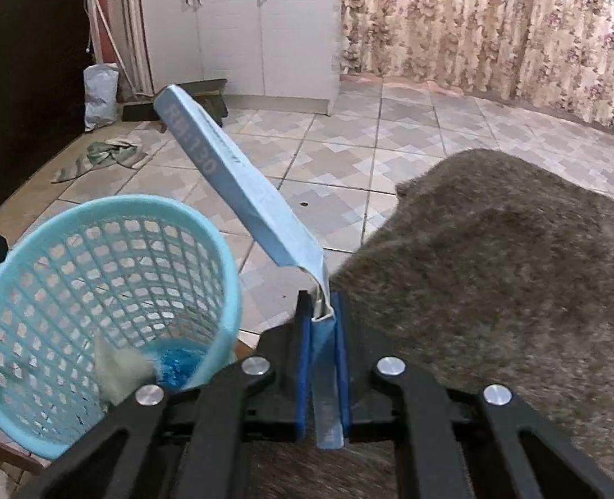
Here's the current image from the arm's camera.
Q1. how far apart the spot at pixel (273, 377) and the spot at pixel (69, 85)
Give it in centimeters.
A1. About 195.3 cm, straight-line.

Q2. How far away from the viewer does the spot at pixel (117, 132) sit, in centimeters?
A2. Close to 152.3 cm.

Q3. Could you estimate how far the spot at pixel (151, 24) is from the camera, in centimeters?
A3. Approximately 135.2 cm.

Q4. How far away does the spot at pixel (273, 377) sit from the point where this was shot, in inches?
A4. About 3.1 in from the camera.

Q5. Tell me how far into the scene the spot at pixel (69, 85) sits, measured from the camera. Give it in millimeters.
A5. Looks like 1335 mm.

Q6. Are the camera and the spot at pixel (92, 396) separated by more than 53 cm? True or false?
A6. false

